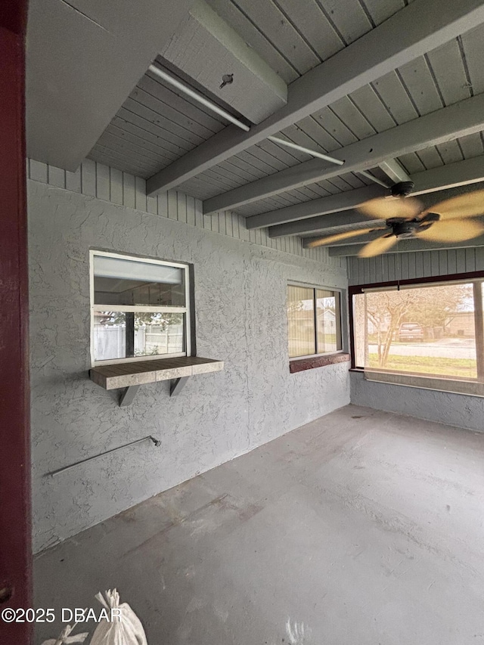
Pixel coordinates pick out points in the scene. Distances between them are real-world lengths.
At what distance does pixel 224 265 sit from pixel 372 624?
2.93m

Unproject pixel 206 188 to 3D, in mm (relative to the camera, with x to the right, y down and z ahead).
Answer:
(-339, -1263, 2725)

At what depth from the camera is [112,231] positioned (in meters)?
2.36

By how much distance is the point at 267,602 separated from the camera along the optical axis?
5.37ft

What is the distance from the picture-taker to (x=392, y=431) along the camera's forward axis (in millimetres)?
4043

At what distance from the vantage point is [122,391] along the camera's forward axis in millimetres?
2334

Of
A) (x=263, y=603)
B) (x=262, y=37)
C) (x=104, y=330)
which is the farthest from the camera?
(x=104, y=330)

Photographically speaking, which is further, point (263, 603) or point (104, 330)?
point (104, 330)

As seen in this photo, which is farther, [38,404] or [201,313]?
[201,313]

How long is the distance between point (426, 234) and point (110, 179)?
2880mm

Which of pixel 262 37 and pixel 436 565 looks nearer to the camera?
pixel 262 37

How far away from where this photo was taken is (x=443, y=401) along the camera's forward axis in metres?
4.36

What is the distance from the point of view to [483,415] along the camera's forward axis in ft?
13.2

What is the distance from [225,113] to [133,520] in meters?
2.93

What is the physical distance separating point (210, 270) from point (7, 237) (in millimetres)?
2521

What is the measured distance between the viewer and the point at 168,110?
1.67 m

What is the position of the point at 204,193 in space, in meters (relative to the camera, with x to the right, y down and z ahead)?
(-0.37, -1.27, 2.83)

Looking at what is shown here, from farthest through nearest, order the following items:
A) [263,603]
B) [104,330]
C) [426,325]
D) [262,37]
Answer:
[426,325] → [104,330] → [263,603] → [262,37]

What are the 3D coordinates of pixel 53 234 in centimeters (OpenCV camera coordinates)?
(-135, -63, 207)

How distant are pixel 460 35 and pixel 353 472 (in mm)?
3285

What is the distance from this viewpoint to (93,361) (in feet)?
7.41

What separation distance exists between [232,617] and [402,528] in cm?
143

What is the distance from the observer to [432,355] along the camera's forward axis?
14.5 ft
